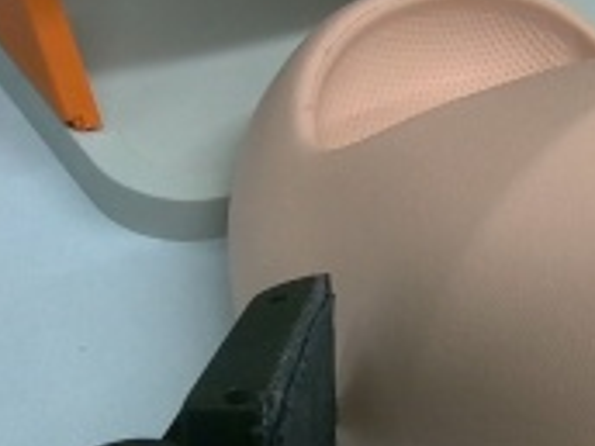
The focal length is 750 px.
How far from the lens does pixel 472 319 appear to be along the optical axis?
0.076 meters

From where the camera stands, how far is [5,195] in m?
0.173

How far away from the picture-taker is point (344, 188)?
0.109 metres

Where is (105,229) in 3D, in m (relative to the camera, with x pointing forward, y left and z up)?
(0.169, 0.039, -0.002)

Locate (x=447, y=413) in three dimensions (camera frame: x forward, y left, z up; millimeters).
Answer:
(76, -16, -20)

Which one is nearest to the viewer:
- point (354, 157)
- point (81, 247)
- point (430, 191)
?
point (430, 191)

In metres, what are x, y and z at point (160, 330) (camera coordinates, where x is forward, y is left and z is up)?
(0.152, 0.026, -0.021)

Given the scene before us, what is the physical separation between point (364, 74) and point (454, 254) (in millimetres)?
81

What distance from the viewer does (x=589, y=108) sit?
0.085m

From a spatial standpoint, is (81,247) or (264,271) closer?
(264,271)

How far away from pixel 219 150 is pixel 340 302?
0.086 m

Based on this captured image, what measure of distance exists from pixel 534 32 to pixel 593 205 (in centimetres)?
10.7

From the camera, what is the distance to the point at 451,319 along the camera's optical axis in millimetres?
78

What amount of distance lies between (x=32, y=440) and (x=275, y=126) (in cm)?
6.8

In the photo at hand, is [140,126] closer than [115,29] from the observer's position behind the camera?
Yes

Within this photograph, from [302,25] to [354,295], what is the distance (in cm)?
14.1

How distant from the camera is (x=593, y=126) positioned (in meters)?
0.082

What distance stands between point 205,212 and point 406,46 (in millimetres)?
55

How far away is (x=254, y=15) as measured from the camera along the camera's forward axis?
222 mm

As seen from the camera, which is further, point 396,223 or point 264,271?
point 264,271

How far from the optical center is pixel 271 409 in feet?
0.217

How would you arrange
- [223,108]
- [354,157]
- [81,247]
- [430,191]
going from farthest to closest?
[223,108] → [81,247] → [354,157] → [430,191]

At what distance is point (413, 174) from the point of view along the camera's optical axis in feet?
0.319
